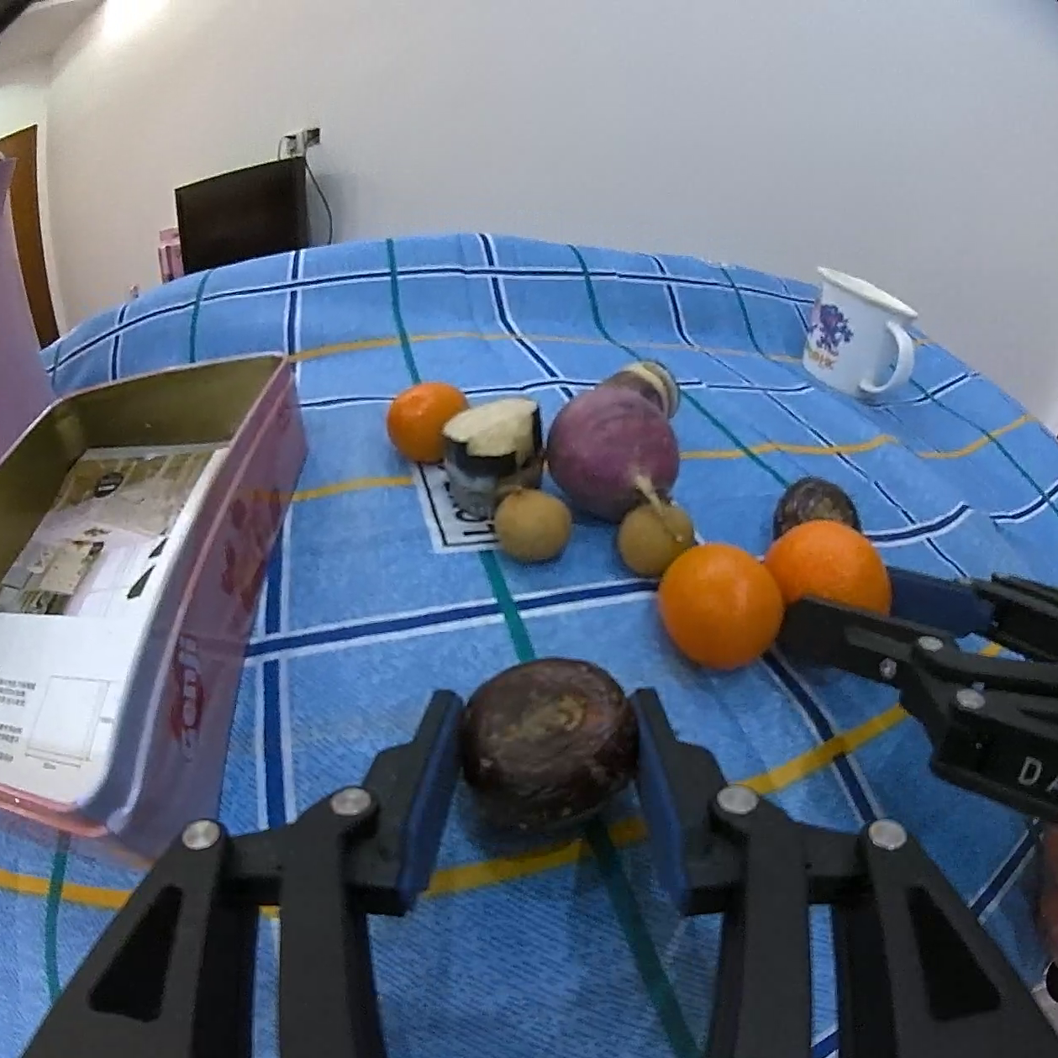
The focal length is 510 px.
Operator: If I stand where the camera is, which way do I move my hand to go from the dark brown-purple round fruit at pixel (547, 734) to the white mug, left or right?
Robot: right
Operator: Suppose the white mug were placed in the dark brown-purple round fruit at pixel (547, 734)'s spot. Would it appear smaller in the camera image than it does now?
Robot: no
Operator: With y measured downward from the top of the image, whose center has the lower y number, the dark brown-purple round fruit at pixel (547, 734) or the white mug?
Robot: the white mug
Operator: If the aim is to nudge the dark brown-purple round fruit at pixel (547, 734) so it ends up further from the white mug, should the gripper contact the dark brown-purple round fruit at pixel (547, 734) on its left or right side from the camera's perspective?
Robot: right
